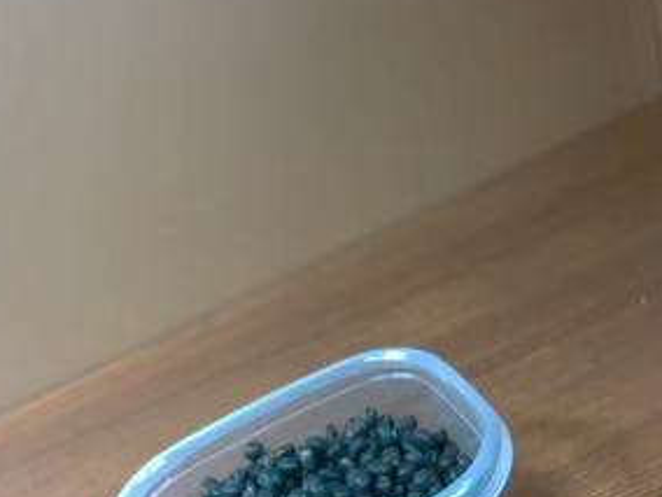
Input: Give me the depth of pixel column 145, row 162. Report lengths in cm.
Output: Approximately 58.8cm
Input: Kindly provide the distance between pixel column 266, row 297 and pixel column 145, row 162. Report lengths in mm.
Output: Approximately 147mm
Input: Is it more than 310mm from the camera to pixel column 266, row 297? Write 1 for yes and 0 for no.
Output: 1
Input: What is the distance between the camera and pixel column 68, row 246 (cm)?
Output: Approximately 58.9cm
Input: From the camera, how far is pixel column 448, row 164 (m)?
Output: Approximately 0.665m
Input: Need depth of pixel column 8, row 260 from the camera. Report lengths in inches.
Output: Approximately 22.8in
